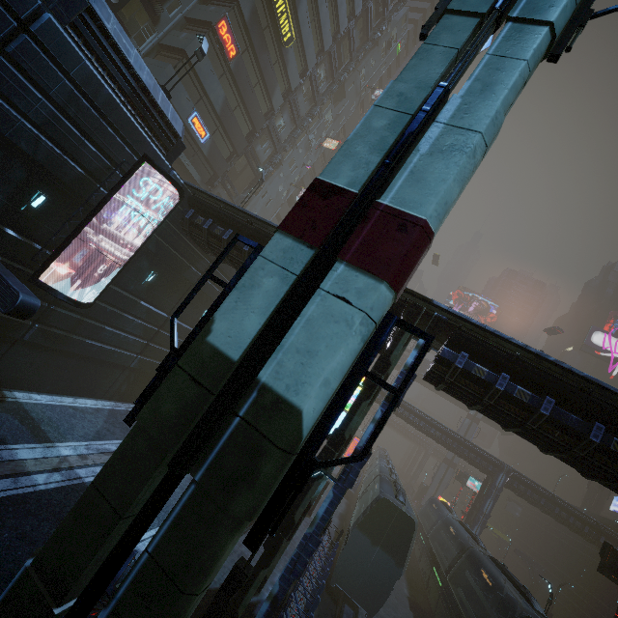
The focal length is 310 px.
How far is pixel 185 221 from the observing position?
15539 millimetres

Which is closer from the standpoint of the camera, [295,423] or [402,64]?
[295,423]

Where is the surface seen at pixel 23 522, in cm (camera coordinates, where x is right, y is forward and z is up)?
(-778, 843, -583)

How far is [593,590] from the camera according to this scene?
106ft

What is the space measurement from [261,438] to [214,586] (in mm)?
10717

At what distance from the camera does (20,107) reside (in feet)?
30.9

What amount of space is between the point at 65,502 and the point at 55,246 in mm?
8943

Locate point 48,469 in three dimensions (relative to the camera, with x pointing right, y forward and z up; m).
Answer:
(-8.98, 10.66, -5.55)

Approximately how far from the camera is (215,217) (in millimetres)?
15062

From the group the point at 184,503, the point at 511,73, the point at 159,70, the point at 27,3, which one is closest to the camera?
the point at 184,503

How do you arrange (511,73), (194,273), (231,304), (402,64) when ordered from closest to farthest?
(231,304) → (511,73) → (194,273) → (402,64)

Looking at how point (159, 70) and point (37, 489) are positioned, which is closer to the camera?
point (37, 489)

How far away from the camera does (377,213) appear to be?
4566mm

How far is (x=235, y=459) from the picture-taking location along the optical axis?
3.77 m

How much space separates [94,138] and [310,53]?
28.5 meters

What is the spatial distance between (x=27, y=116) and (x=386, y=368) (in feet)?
46.4

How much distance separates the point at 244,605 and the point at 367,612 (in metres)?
8.86

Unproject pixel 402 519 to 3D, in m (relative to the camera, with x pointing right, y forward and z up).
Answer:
(4.70, 15.57, -10.58)

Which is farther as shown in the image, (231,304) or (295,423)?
(231,304)

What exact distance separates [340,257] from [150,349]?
58.0 ft

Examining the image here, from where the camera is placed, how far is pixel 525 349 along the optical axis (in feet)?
32.1

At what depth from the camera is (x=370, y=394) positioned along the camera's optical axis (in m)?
10.7

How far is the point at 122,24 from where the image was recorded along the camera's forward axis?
20.3 metres
